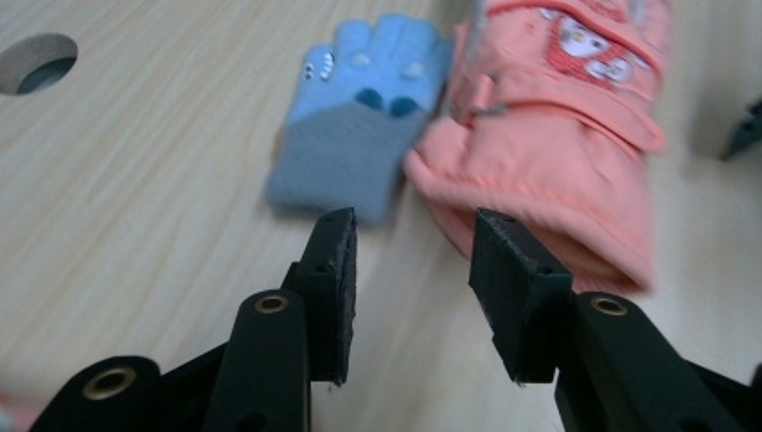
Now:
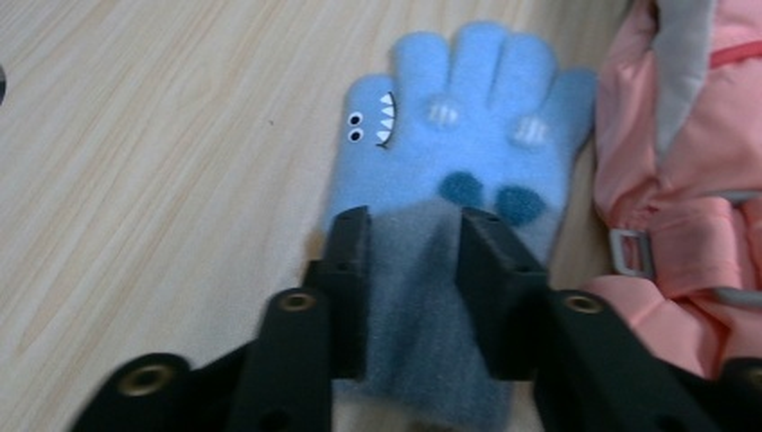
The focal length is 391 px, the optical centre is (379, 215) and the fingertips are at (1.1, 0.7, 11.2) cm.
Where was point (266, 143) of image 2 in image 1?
[252, 84]
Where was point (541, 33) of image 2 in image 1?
[433, 20]
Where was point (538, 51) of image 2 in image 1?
[426, 29]
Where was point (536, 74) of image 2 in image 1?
[422, 41]
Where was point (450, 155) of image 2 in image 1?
[364, 82]
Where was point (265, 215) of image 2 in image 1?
[249, 124]
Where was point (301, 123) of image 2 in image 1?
[275, 72]
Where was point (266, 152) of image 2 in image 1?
[252, 88]
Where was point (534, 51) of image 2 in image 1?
[423, 29]
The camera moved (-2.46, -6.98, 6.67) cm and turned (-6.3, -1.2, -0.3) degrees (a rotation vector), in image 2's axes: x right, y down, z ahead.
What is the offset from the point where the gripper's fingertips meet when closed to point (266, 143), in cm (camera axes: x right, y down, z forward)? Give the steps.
Match in image 1: (252, 84)
Lens distortion: small
Corrected for the turn = (252, 84) rotated by (6.3, 1.2, 0.3) degrees = (256, 35)
Disparity in y = 35 − 143 = -108 px
Pixels from centre = 35 − 215 = -180 px
Depth = (focal length × move down − pixels from centre × move ahead) ÷ disparity = (391 × (-6.98) − (-180) × 6.67) ÷ (-108) = (-2729.18 − (-1200.6)) ÷ (-108) = -1528.58 ÷ (-108) = 14.2 cm
Right of the camera = (x − centre x) × depth ÷ focal length = (266 − 379) × 14.2 ÷ 391 = -4.1 cm
Down from the camera = (y − centre y) × depth ÷ focal length = (143 − 215) × 14.2 ÷ 391 = -2.6 cm
From the fingertips = (right, down, depth) − fingertips = (-4.1, -2.6, 14.2) − (1.1, 0.7, 11.2) = (-5.2, -3.3, 3.0) cm
Between the fingers? no
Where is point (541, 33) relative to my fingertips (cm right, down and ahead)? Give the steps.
Match in image 1: (433, 20)
Lens distortion: small
Corrected for the turn = (433, 20) rotated by (6.3, 1.2, 0.3) degrees = (446, -37)
Disparity in x = 446 − 541 = -95 px
Pixels from centre = 446 − 379 = 67 px
Depth = (focal length × move right − pixels from centre × move ahead) ÷ disparity = (391 × (-2.46) − 67 × 6.67) ÷ (-95) = (-961.86 − 446.89) ÷ (-95) = -1408.75 ÷ (-95) = 14.8 cm
Right of the camera = (x − centre x) × depth ÷ focal length = (541 − 379) × 14.8 ÷ 391 = 6.1 cm
Down from the camera = (y − centre y) × depth ÷ focal length = (33 − 215) × 14.8 ÷ 391 = -6.9 cm
From the fingertips = (right, down, depth) − fingertips = (6.1, -6.9, 14.8) − (1.1, 0.7, 11.2) = (5.0, -7.6, 3.6) cm
Between the fingers? no
